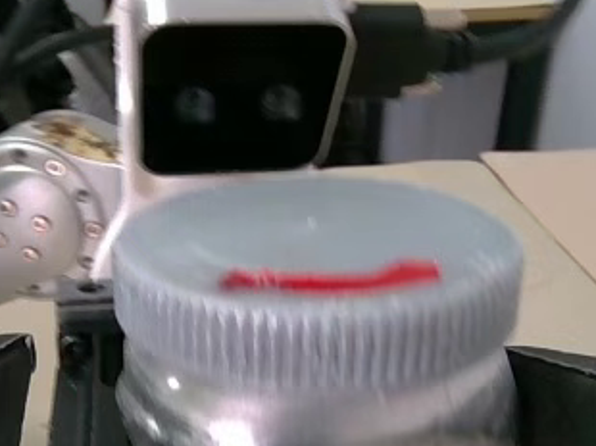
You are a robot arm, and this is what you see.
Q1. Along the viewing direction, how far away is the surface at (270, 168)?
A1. 163 millimeters

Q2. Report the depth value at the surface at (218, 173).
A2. 157 millimeters

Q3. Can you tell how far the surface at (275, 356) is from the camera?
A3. 79 millimeters

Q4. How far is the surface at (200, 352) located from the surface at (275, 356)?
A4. 9 millimeters

